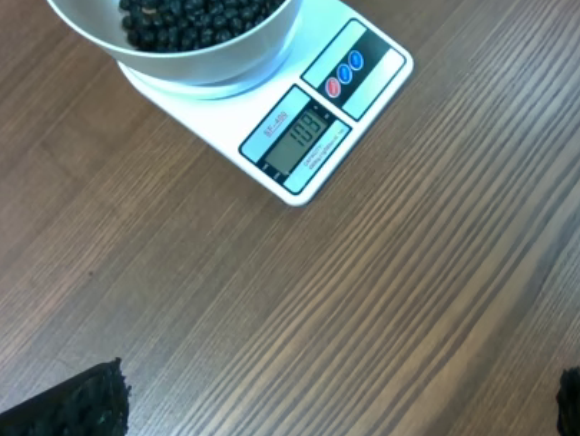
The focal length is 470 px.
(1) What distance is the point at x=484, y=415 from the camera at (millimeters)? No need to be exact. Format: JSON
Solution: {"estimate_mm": 300}
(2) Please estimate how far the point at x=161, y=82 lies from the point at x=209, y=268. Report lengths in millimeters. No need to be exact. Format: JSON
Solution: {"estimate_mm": 131}
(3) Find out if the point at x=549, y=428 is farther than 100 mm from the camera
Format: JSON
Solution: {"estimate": true}
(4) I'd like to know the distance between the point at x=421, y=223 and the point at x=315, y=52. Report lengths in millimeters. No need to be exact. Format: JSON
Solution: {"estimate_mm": 150}
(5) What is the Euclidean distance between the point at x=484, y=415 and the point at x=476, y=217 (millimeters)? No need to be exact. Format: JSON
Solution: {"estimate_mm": 139}
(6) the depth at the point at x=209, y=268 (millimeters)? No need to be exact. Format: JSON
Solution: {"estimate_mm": 344}
